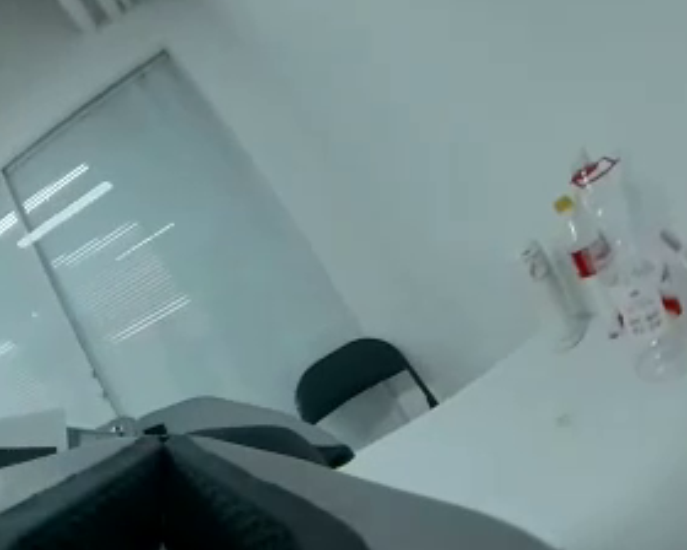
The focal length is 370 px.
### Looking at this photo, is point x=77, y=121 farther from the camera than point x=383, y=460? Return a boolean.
true

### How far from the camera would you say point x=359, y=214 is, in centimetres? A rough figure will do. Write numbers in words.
one hundred fifty-eight centimetres

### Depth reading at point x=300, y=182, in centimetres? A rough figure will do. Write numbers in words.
one hundred fifty-nine centimetres

